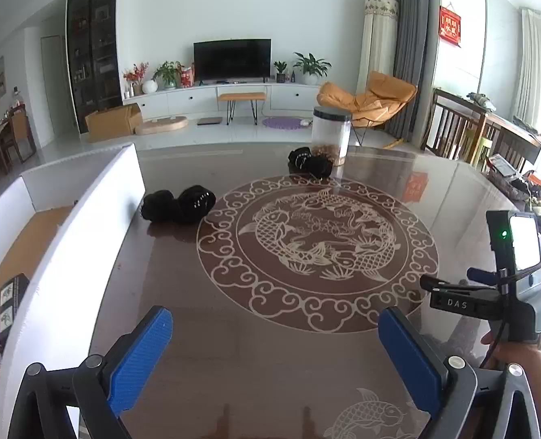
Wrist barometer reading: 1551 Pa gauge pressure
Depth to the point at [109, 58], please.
approx. 211 centimetres
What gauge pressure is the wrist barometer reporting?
The wrist barometer reports a gauge pressure of 1551 Pa.
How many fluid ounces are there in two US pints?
32 US fluid ounces
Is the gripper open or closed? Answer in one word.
Open
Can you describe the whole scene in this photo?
A glossy brown surface with a large round fish pattern fills the foreground, with two dark bundled items on it and a white box at the left. Behind it is a living room with a television on a white cabinet, potted plants and an orange-tan lounge chair. At the right edge, part of a hand is visible next to a black device.
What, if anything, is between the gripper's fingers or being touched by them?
The gripper isn't holding or touching anything.
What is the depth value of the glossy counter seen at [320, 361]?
approx. 20 centimetres
